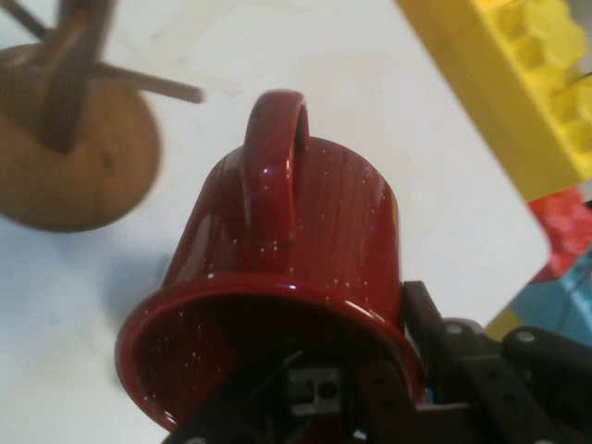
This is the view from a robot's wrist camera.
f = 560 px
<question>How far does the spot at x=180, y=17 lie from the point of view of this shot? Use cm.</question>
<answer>About 49.5 cm from the camera.</answer>
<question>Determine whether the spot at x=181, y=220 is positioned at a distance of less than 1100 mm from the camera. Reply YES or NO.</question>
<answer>YES</answer>
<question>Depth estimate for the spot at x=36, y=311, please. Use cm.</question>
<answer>About 40.0 cm.</answer>
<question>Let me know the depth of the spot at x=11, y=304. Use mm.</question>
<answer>Somewhere near 395 mm.</answer>
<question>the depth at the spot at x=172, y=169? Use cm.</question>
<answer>It's 46.3 cm away.</answer>
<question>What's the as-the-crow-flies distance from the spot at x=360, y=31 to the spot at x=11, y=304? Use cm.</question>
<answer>The distance is about 41.3 cm.</answer>
